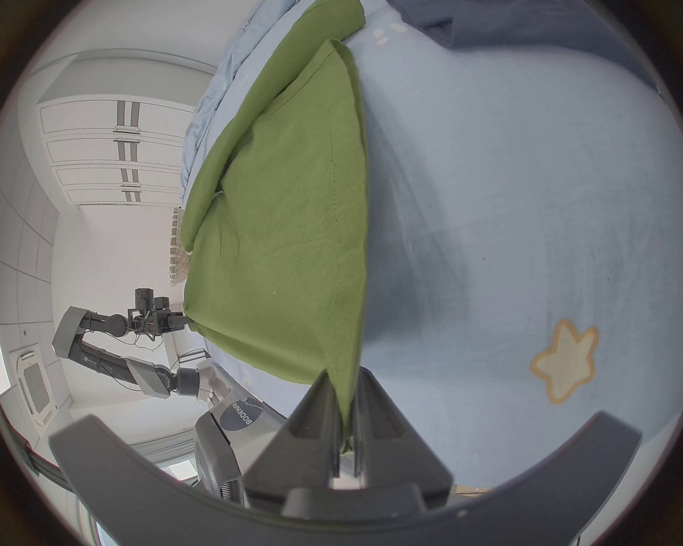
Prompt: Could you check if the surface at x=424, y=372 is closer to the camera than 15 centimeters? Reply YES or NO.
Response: YES

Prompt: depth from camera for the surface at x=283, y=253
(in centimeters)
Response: About 13.2 centimeters

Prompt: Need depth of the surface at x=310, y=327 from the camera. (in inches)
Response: About 4.6 inches

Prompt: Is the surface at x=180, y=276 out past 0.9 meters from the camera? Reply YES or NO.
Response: NO

